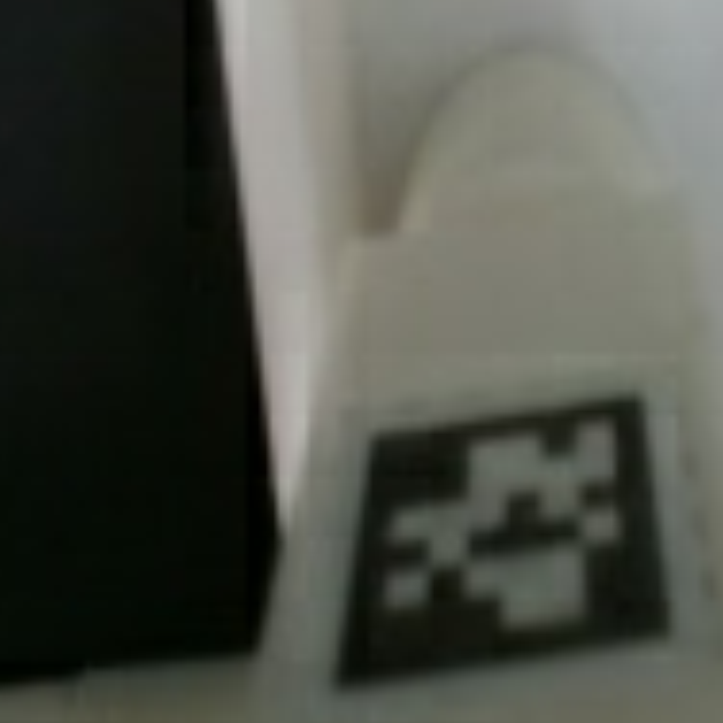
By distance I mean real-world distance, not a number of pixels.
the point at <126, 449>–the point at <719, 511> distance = 0.089 m
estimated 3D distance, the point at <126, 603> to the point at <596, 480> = 0.086 m
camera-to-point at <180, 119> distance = 0.144 m
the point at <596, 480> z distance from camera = 0.086 m
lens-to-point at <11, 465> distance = 0.156 m
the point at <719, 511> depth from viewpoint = 0.082 m
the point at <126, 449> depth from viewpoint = 0.154 m
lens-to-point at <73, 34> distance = 0.144 m
